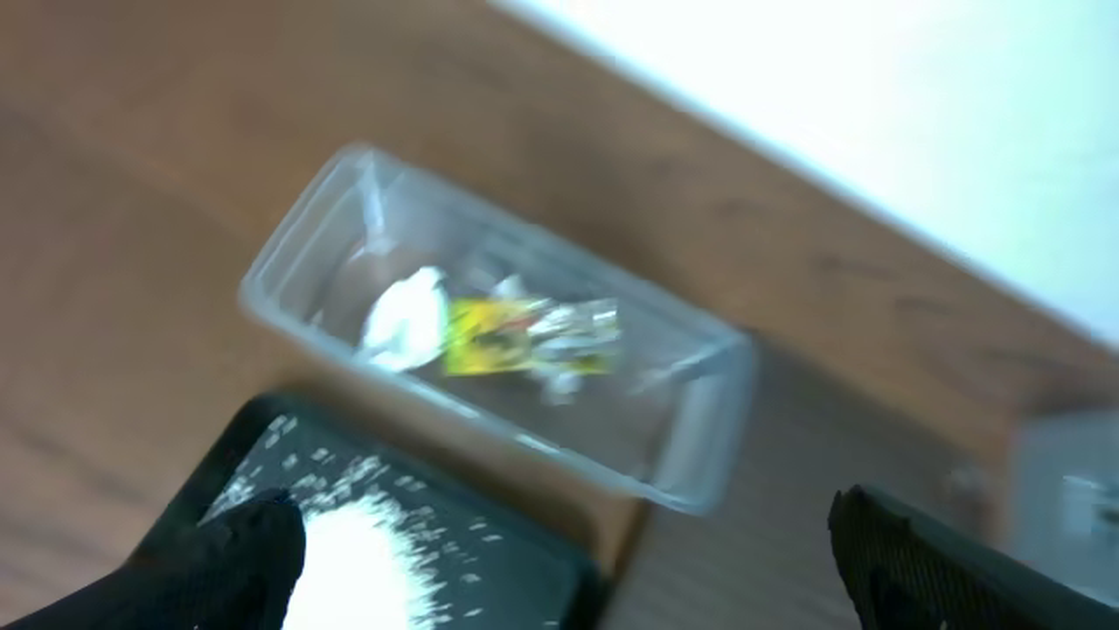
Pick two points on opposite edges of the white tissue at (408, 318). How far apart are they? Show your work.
Actual span ≈ 5.7 cm
Edge pixels: (367, 316), (446, 321)
Span in pixels = √((446 − 367)² + (321 − 316)²) = 79 px
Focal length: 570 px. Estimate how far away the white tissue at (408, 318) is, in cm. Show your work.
Distance from the camera = focal length × actual span / span in pixels = 570 × 5.7 / 79 = 41.1 cm
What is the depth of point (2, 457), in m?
0.359
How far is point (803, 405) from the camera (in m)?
0.509
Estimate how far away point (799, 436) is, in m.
0.498
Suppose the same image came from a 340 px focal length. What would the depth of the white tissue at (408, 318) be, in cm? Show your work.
Distance from the camera = focal length × actual span / span in pixels = 340 × 5.7 / 79 = 24.5 cm
